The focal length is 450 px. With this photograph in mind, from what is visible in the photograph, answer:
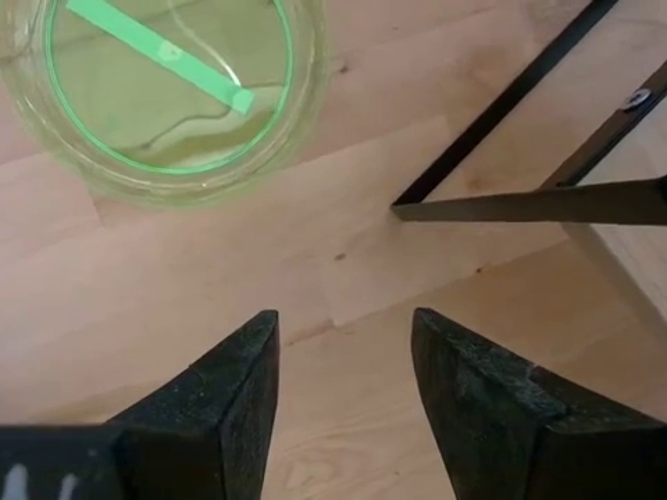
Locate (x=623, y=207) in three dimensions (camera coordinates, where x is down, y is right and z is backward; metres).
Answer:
(-0.009, 0.059, -0.095)

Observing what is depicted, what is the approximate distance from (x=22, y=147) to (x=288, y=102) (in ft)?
0.448

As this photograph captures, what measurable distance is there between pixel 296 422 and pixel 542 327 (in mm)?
163

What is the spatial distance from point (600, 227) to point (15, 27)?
0.862 feet

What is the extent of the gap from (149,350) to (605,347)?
28.1cm

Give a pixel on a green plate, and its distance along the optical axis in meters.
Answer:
[160,84], 0.226 meters

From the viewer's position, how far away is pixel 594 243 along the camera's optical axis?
0.126m

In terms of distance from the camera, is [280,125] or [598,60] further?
[598,60]

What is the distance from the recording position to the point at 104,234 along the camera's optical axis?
0.752 feet

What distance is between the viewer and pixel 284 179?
24.5 centimetres

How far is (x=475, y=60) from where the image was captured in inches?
10.15

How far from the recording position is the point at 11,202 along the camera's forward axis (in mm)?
219

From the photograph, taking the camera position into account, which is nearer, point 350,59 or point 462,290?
point 350,59

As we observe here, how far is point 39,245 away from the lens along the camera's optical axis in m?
0.224

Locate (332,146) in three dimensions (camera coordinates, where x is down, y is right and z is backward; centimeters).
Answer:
(-5.7, -0.1, -24.8)

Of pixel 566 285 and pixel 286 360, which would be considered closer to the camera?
pixel 286 360

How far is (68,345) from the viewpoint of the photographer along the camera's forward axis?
23.2 centimetres

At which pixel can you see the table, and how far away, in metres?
(341,375), 0.263 metres

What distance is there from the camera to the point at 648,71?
27.9cm
